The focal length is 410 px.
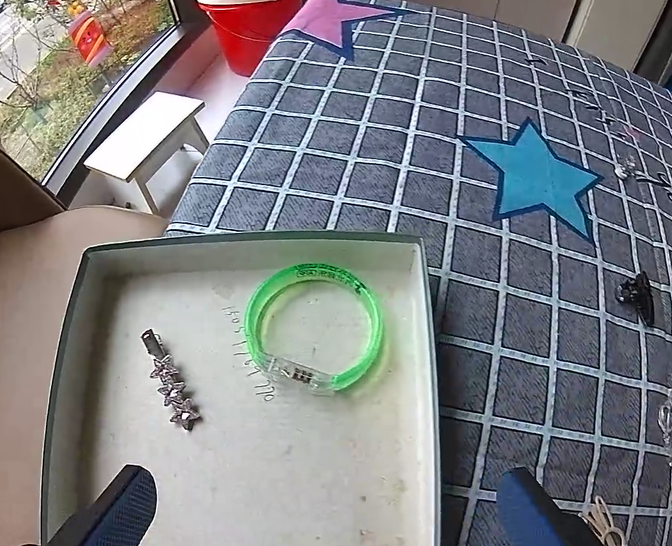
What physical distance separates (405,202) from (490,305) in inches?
3.66

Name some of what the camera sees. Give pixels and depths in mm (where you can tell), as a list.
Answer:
- star-studded hair clip [173,381]: 215 mm
- white stool [148,143]: 868 mm
- shallow white box [248,256]: 250 mm
- green bangle [318,329]

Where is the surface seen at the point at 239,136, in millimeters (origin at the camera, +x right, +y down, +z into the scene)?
(-78, -116, 322)

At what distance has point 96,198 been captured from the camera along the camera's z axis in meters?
0.97

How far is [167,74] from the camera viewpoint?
1.14 m

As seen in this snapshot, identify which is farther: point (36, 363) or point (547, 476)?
point (36, 363)

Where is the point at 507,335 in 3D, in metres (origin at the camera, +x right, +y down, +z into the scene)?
(0.108, 0.036, 0.240)

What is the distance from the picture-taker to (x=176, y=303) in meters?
0.25

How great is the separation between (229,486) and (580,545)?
18.3 cm

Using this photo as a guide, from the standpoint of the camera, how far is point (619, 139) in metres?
0.34

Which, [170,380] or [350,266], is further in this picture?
[350,266]

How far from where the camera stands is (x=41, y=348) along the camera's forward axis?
36.6 centimetres

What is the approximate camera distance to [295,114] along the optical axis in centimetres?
33.6

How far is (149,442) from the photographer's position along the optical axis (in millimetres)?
205

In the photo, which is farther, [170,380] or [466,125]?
[466,125]

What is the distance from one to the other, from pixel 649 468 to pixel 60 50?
1.29m

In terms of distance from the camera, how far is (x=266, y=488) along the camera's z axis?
0.19 metres

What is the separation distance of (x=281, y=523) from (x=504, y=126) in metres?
0.35
